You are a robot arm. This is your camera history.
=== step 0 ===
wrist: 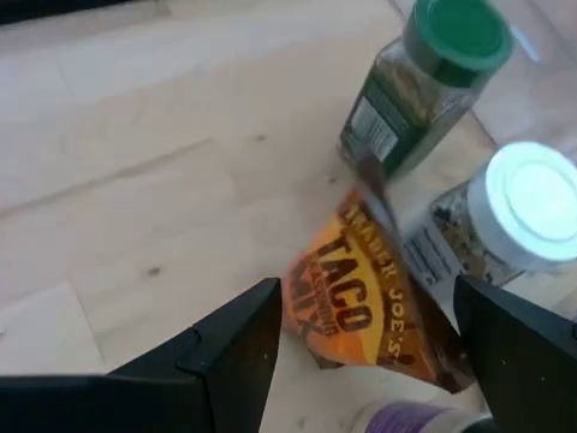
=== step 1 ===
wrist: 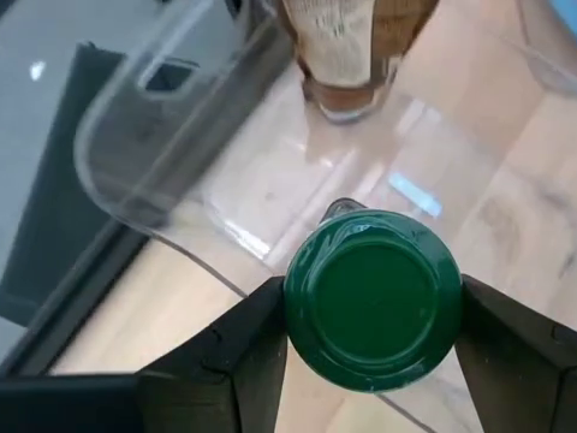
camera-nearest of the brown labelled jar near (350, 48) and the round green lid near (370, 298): the round green lid
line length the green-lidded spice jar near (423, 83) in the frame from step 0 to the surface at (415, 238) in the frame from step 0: 67mm
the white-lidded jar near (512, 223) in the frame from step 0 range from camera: 119mm
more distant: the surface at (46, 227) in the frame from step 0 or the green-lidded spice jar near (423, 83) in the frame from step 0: the surface at (46, 227) in the frame from step 0
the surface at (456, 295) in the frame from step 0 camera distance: 102mm
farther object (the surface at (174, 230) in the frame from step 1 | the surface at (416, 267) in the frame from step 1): the surface at (174, 230) in the frame from step 1
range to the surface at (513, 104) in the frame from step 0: 288mm
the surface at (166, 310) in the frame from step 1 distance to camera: 245mm
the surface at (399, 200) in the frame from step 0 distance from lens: 240mm
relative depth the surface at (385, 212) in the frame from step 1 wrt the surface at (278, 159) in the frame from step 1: -162mm
